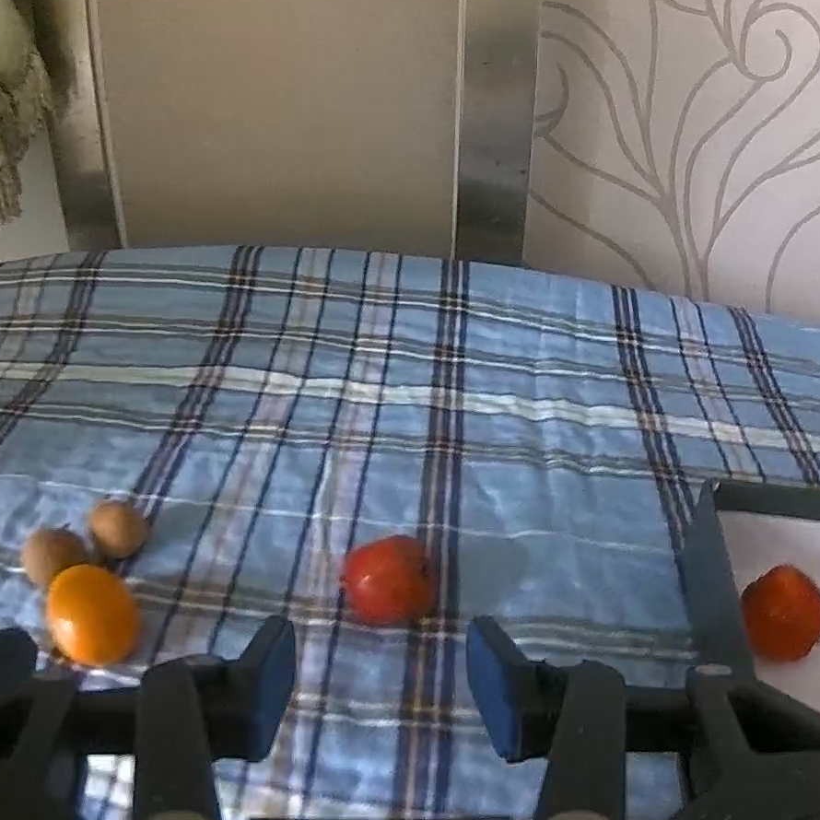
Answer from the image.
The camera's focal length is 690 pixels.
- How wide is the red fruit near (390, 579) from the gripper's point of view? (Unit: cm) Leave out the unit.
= 3
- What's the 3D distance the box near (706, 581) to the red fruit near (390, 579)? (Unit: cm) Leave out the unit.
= 11
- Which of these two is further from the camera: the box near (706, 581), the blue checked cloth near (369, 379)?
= blue checked cloth
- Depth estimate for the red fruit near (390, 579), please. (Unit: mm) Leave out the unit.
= 225
